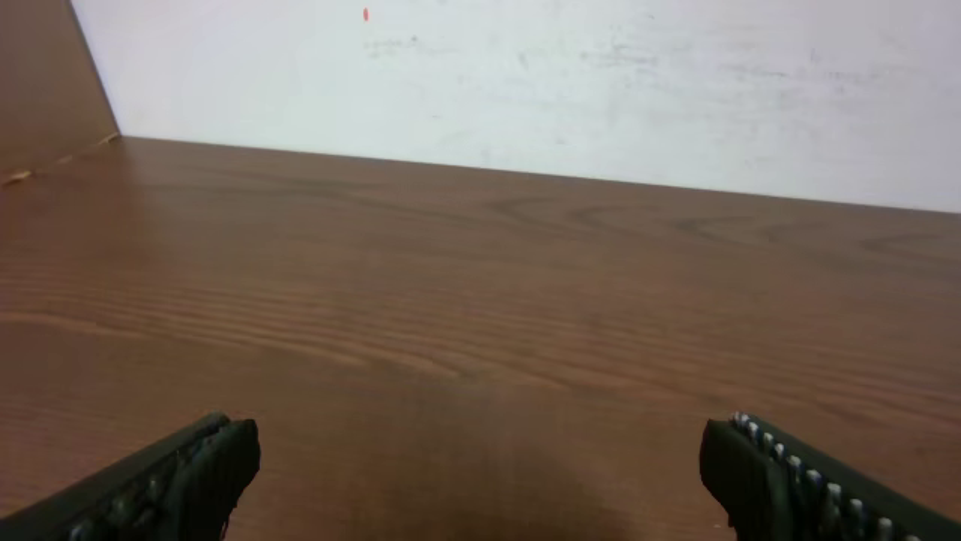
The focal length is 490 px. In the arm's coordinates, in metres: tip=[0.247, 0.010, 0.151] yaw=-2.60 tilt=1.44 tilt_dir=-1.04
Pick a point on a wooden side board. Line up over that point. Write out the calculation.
Wooden side board: at (482, 332)
Where the gripper would land: below the picture
Gap right in the picture ~ 0.009 m
Gap up in the picture ~ 0.217 m
Picture right, in the arm's axes = (cos(yaw), sin(yaw)) = (cos(-2.60), sin(-2.60)) = (-0.857, -0.516)
Picture up, in the arm's axes = (-sin(yaw), cos(yaw)) = (0.516, -0.857)
Move = gap right * picture right + gap up * picture up = 0.009 * (-0.857, -0.516) + 0.217 * (0.516, -0.857) = (0.104, -0.191) m
Goal = tip + move = (0.247, 0.010) + (0.104, -0.191) = (0.351, -0.181) m
Distance to move = sqrt(0.104**2 + (-0.191)**2) = 0.217 m
Lined up already (within 0.02 m)? 0.217 >= 0.02, so no
